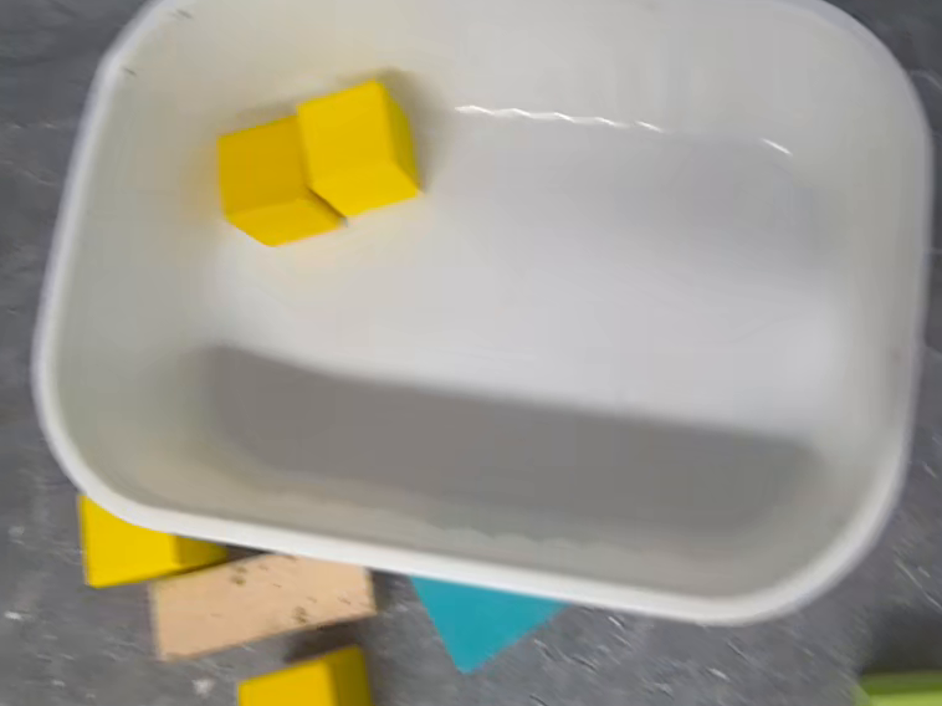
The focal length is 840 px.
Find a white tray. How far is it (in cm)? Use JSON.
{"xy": [568, 384], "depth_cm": 29.0}
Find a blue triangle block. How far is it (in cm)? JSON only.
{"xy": [477, 617], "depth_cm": 28.2}
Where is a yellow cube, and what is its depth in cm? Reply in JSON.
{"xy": [303, 705], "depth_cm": 25.4}
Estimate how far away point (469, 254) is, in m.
0.303
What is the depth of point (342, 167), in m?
0.282
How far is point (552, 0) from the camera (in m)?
0.252
